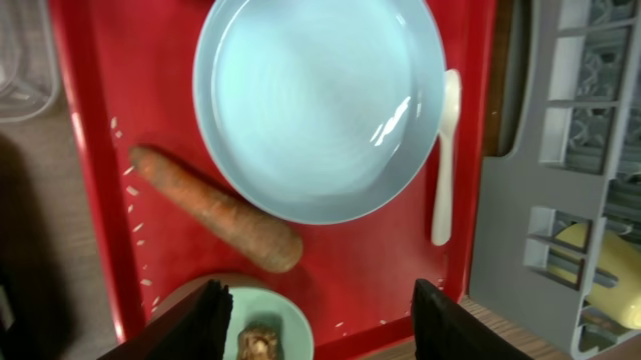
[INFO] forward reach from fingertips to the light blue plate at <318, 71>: 170 millimetres
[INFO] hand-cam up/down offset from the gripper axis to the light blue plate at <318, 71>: up by 41 millimetres
